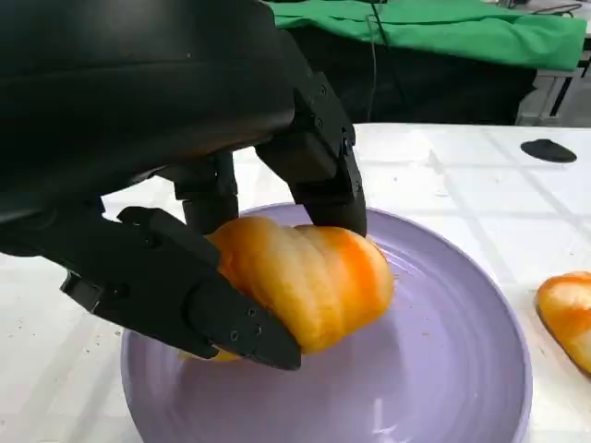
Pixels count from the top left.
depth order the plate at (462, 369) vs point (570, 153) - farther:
Point (570, 153).
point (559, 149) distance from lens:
43.1cm.
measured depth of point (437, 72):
62.2cm.
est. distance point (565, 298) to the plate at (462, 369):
7.8cm.
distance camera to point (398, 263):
24.5cm.
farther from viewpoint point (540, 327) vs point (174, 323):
Point (540, 327).
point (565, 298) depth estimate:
20.3cm.
